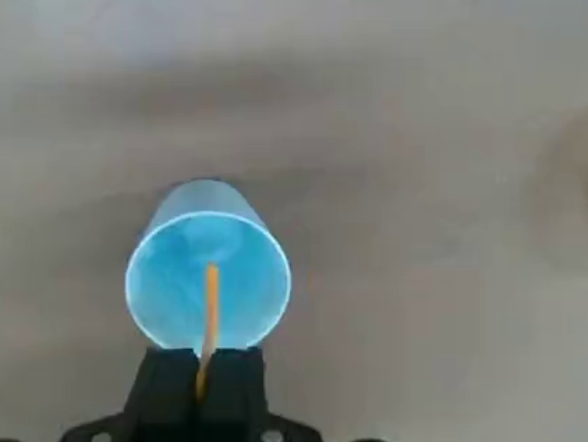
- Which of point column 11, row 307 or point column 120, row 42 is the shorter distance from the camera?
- Point column 120, row 42 is in front.
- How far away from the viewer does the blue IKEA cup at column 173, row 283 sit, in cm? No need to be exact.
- Maybe 30 centimetres.
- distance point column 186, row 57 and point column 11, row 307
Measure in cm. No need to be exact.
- Close to 19 centimetres.
